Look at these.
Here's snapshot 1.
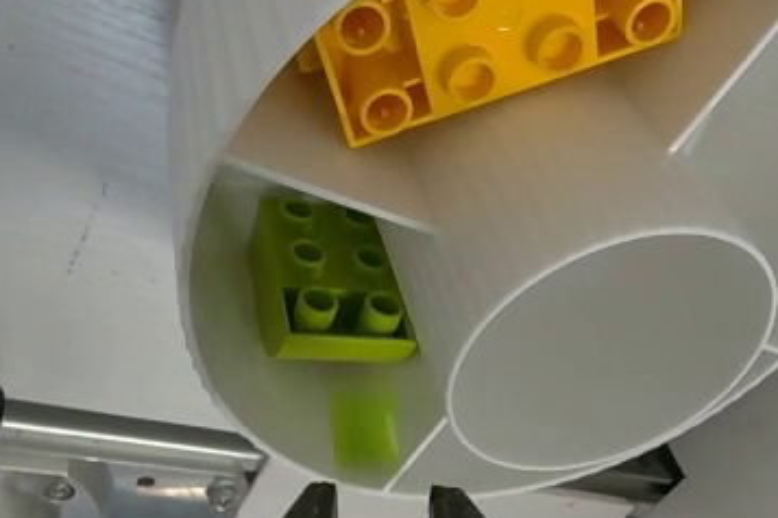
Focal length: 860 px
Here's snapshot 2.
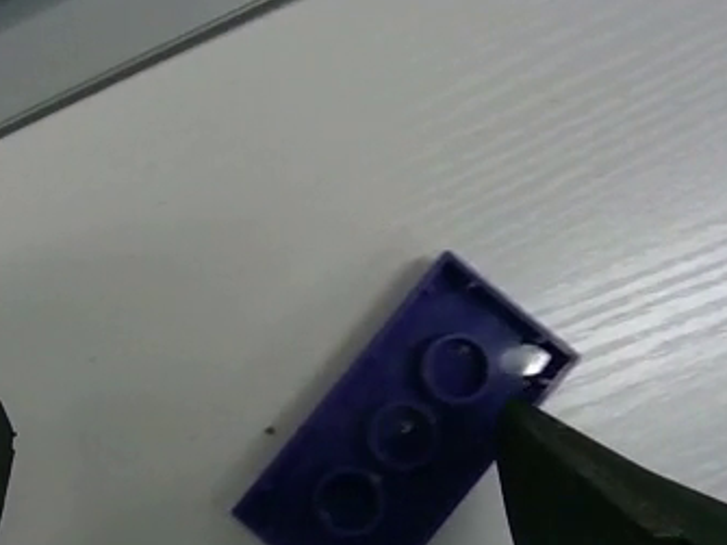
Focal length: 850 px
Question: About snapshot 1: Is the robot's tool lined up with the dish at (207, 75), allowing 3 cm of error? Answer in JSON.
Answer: {"answer": false}

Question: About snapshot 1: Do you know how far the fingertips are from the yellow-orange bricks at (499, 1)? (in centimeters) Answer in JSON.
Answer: {"answer_cm": 8.5}

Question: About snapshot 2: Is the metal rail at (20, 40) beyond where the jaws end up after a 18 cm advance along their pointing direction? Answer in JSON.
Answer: {"answer": false}

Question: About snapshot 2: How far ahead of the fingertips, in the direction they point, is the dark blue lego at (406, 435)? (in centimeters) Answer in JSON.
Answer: {"answer_cm": 0.7}

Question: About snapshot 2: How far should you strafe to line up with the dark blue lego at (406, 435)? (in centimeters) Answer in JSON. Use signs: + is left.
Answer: {"left_cm": -3.0}

